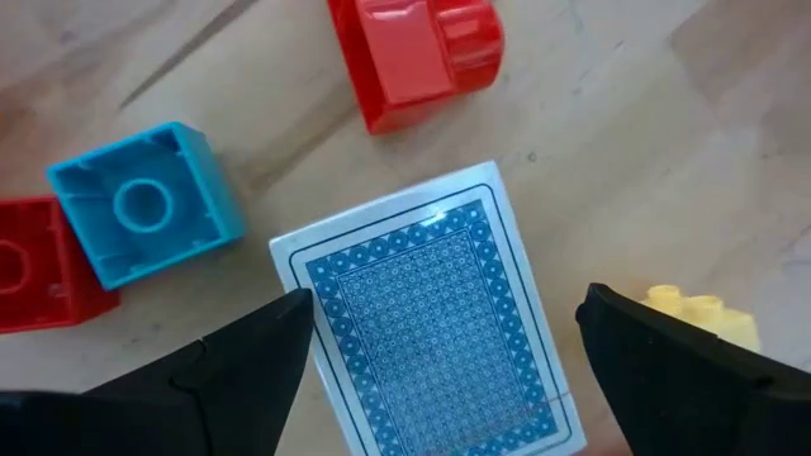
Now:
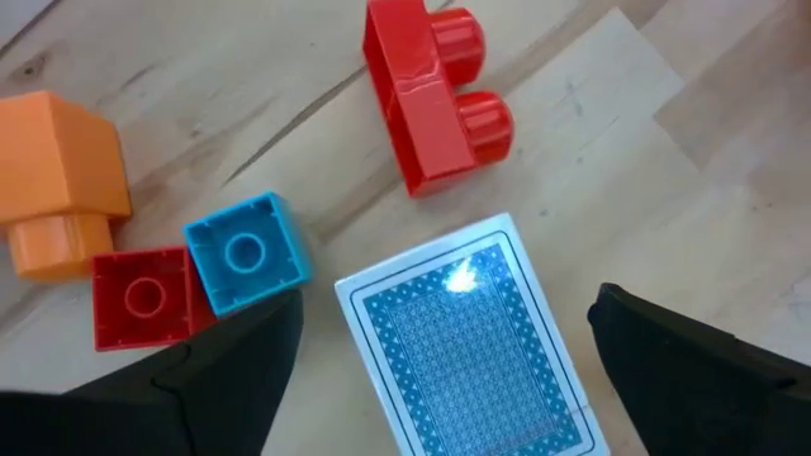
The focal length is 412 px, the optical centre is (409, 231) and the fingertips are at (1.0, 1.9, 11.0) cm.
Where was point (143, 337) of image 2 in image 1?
[10, 320]
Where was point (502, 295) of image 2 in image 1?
[480, 264]
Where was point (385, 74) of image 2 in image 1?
out of view
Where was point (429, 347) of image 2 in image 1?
[387, 323]
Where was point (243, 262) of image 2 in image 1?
[142, 218]
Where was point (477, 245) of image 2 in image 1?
[453, 200]
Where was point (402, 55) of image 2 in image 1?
out of view
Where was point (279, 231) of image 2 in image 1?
[190, 176]
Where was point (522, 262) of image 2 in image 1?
[507, 223]
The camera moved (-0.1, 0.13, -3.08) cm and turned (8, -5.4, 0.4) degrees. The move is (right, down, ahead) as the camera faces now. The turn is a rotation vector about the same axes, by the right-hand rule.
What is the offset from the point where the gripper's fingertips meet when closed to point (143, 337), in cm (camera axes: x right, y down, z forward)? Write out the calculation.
Match in image 1: (10, 320)
Lens distortion: small
With the camera's turn undone = (10, 320) rotated by (-8, 5.4, -0.4) degrees = (66, 375)
Disparity in x = 66 - 143 = -77 px
Pixels from centre = 66 - 409 = -343 px
Depth = (focal length * move right - pixels from centre * move ahead) / disparity = (412 * (-0.1) - (-343) * (-3.08)) / (-77) = (-41.2 - 1056.44) / (-77) = -1097.64 / (-77) = 14.3 cm
Right of the camera = (x - centre x) * depth / focal length = (143 - 409) * 14.3 / 412 = -9.2 cm
Down from the camera = (y - centre y) * depth / focal length = (337 - 231) * 14.3 / 412 = 3.7 cm
From the fingertips = (right, down, depth) - fingertips = (-9.2, 3.7, 14.3) - (1.0, 1.9, 11.0) = (-10.2, 1.8, 3.3) cm
Between the fingers? no
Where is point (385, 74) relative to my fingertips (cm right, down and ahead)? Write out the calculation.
Match in image 1: out of view, so can't triangulate
Depth: about 13.6 cm
Right of the camera = (x - centre x) * depth / focal length = (385 - 409) * 13.6 / 412 = -0.8 cm
Down from the camera = (y - centre y) * depth / focal length = (74 - 231) * 13.6 / 412 = -5.2 cm
From the fingertips = (right, down, depth) - fingertips = (-0.8, -5.2, 13.6) - (1.0, 1.9, 11.0) = (-1.8, -7.1, 2.6) cm
Between the fingers? no
